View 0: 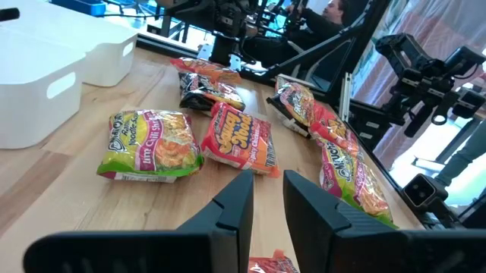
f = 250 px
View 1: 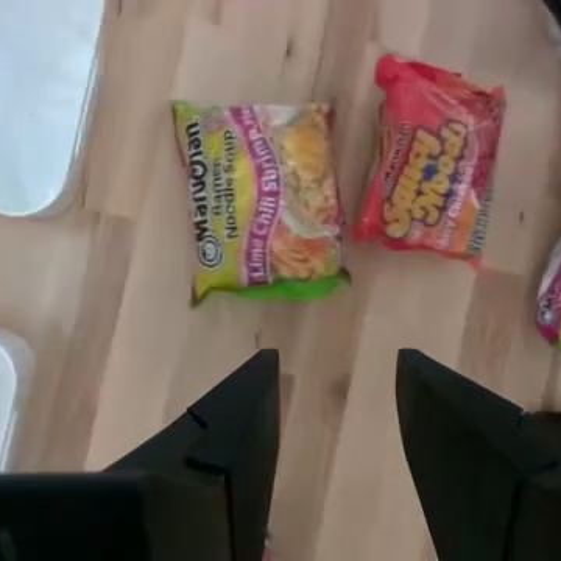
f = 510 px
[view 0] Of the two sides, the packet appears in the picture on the left.
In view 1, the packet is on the right.
